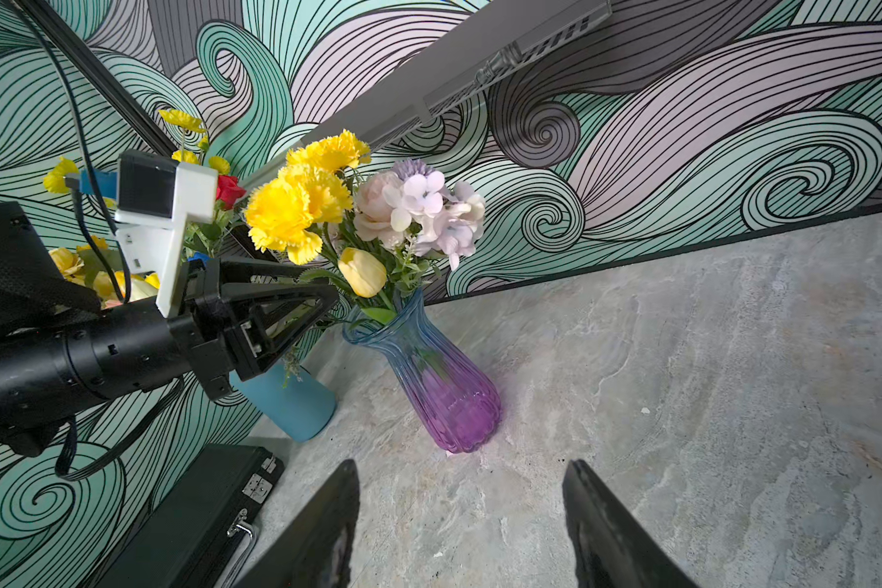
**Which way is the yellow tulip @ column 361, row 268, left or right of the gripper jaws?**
Left.

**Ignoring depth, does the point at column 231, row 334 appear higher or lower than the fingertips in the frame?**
Higher.

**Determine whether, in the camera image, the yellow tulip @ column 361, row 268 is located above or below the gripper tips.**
Above.

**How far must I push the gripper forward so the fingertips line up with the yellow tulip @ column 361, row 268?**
Approximately 18.4 centimetres.

